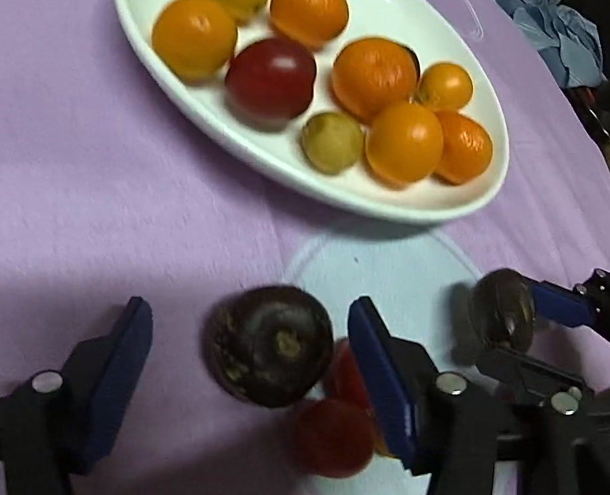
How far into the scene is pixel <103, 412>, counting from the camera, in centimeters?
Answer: 7.2
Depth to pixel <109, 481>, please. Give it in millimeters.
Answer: 100
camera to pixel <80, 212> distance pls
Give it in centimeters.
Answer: 12.7
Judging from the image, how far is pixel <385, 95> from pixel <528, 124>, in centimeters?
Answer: 23.2
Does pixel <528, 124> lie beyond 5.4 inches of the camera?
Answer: Yes.
